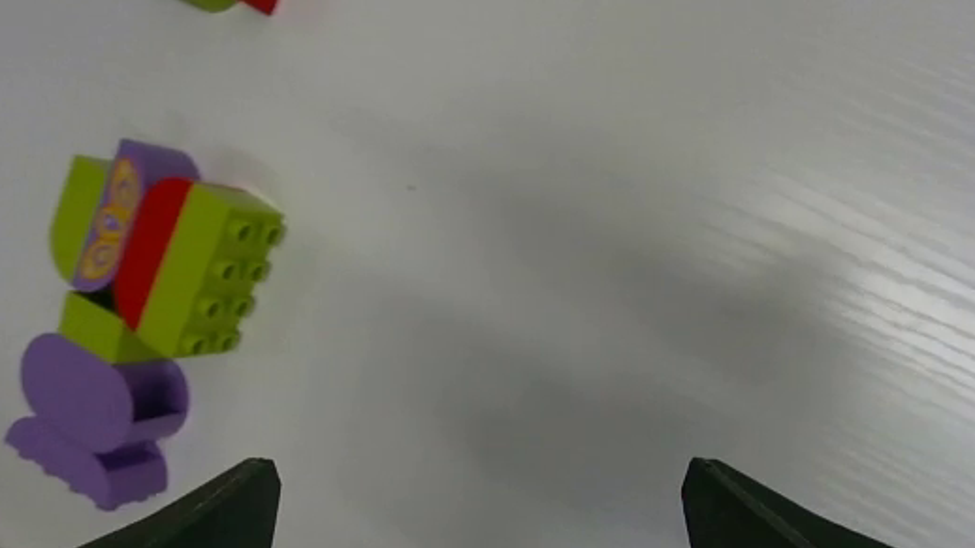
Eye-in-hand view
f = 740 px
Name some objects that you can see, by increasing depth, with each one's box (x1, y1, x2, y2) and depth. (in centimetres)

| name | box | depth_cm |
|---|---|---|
| toy building block figure | [115, 181, 284, 358] | 26.5 |
| red and green toy block | [6, 139, 284, 510] | 27.1 |
| toy building block figure | [51, 139, 200, 292] | 28.2 |

